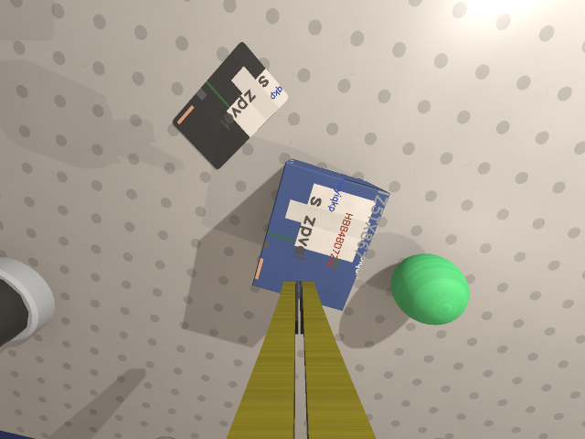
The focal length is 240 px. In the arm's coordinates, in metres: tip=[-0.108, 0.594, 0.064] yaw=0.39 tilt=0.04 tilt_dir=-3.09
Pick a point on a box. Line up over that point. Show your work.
Box: at (319, 231)
Spot straight below the gripper: (301, 243)
Gap right in the picture ≈ 0.012 m
Gap up in the picture ≈ 0.008 m
Picture right, in the arm's axes = (cos(yaw), sin(yaw)) = (cos(0.39), sin(0.39)) = (0.925, 0.380)
Picture up, in the arm's axes = (-sin(yaw), cos(yaw)) = (-0.380, 0.925)
Move = gap right * picture right + gap up * picture up = 0.012 * (0.925, 0.380) + 0.008 * (-0.380, 0.925) = (0.008, 0.012) m
Goal = tip + move = (-0.108, 0.594) + (0.008, 0.012) = (-0.100, 0.606) m
Length of the move = sqrt(0.008^2 + 0.012^2) = 0.014 m
Lined up before moving (within 0.02 m)? 0.014 < 0.02, so yes
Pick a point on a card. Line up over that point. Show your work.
Card: at (230, 106)
Spot straight below the gripper: (301, 243)
Gap right in the picture ≈ -0.057 m
Gap up in the picture ≈ 0.093 m
Picture right, in the arm's axes = (cos(yaw), sin(yaw)) = (cos(0.39), sin(0.39)) = (0.925, 0.380)
Picture up, in the arm's axes = (-sin(yaw), cos(yaw)) = (-0.380, 0.925)
Move = gap right * picture right + gap up * picture up = -0.057 * (0.925, 0.380) + 0.093 * (-0.380, 0.925) = (-0.088, 0.064) m
Goal = tip + move = (-0.108, 0.594) + (-0.088, 0.064) = (-0.196, 0.658) m
Length of the move = sqrt((-0.088)^2 + 0.064^2) = 0.109 m
Lined up before moving (within 0.02 m)? 0.109 >= 0.02, so no
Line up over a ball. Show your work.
Ball: at (430, 289)
Spot straight below the gripper: (301, 243)
Gap right in the picture ≈ 0.094 m
Gap up in the picture ≈ -0.042 m
Picture right, in the arm's axes = (cos(yaw), sin(yaw)) = (cos(0.39), sin(0.39)) = (0.925, 0.380)
Picture up, in the arm's axes = (-sin(yaw), cos(yaw)) = (-0.380, 0.925)
Move = gap right * picture right + gap up * picture up = 0.094 * (0.925, 0.380) + (-0.042) * (-0.380, 0.925) = (0.103, -0.003) m
Goal = tip + move = (-0.108, 0.594) + (0.103, -0.003) = (-0.005, 0.591) m
Length of the move = sqrt(0.103^2 + (-0.003)^2) = 0.103 m
Lined up before moving (within 0.02 m)? 0.103 >= 0.02, so no
